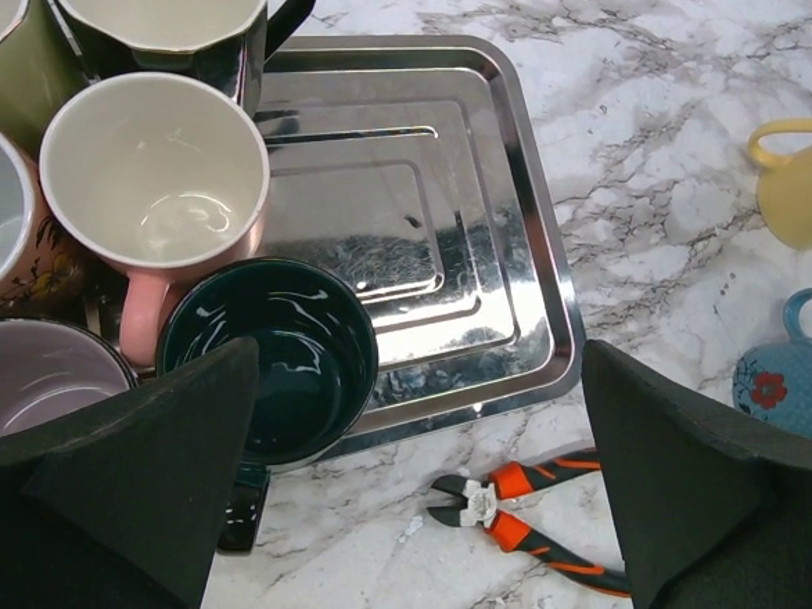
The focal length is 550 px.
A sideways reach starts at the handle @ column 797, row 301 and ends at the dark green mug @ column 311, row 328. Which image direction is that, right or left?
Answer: left
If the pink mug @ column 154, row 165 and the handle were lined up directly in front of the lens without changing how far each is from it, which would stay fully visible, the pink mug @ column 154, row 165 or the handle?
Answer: the pink mug
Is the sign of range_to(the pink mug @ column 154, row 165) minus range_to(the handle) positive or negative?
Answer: negative
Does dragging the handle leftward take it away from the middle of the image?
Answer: no
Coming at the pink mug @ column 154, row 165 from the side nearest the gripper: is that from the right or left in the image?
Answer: right
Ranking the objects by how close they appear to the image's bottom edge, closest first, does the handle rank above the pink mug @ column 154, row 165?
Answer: yes
